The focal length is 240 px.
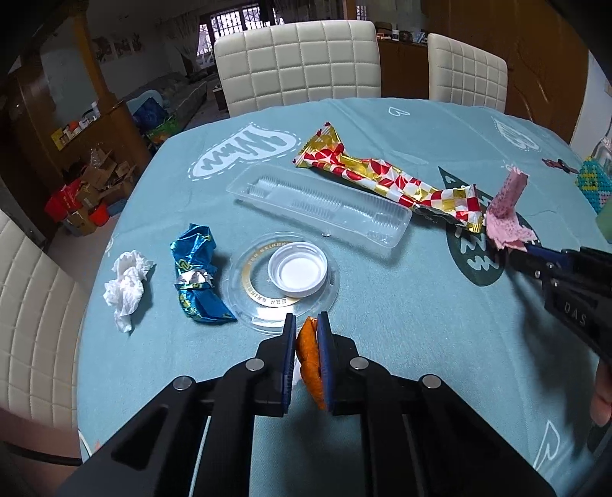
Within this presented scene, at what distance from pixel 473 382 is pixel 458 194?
15.3cm

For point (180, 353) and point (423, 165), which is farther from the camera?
point (423, 165)

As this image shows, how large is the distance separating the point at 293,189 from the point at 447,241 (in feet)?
0.527

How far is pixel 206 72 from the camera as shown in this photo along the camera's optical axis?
3663mm

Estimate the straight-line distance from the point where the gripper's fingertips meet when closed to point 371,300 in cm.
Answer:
5.7

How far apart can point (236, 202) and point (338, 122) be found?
227 mm

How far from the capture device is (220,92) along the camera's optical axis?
2.318 m

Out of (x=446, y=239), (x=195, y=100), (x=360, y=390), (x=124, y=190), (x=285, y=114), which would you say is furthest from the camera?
(x=195, y=100)

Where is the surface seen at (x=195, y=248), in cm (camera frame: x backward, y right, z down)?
(-16.6, -8.5, -0.9)

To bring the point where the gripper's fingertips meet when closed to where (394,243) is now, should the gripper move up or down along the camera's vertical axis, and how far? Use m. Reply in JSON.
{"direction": "up", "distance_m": 0.048}

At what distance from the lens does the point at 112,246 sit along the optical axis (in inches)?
9.15

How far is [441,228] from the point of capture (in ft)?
0.631

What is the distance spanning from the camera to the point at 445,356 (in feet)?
0.429

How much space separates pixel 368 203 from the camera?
20.4 cm

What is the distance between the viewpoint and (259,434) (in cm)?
11.6

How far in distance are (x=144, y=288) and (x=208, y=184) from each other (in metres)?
0.151

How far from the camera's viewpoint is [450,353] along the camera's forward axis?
132mm

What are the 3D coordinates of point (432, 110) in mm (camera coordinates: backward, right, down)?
(-365, 265, -312)

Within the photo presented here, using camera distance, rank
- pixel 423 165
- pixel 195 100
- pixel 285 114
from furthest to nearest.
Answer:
pixel 195 100, pixel 285 114, pixel 423 165

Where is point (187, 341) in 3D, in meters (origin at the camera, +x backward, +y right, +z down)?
(-0.156, -0.091, 0.063)

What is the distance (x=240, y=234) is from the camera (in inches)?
8.32

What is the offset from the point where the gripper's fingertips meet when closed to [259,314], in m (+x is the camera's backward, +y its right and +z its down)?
(-0.034, -0.033, 0.004)

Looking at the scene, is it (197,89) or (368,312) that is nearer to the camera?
(368,312)

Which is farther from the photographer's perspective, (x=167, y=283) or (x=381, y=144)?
(x=381, y=144)

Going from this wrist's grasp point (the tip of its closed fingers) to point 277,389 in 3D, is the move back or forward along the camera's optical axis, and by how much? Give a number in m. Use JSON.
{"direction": "back", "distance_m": 0.061}

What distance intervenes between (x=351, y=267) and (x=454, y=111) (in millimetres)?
492

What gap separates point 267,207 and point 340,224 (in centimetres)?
7.6
